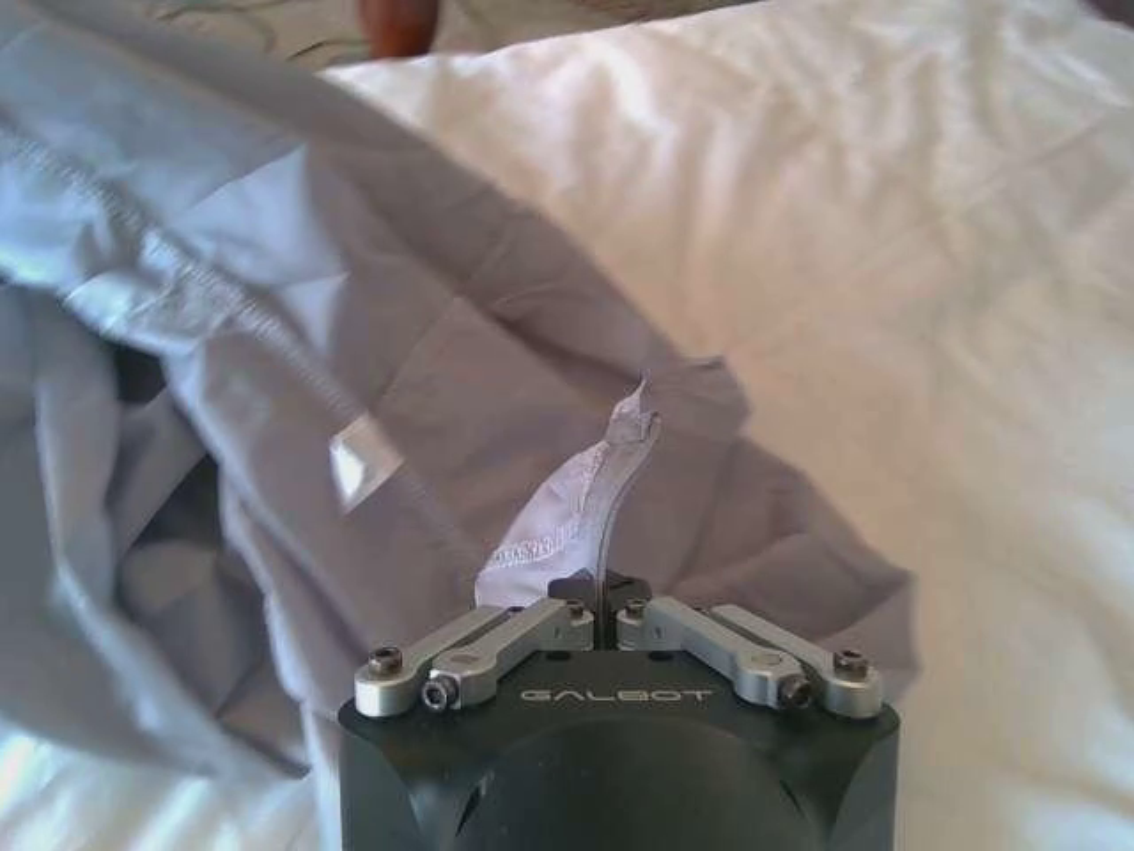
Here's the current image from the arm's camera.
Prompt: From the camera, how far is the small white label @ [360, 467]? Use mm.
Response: Close to 274 mm.

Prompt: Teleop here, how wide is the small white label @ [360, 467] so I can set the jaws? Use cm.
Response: 2.5 cm wide.

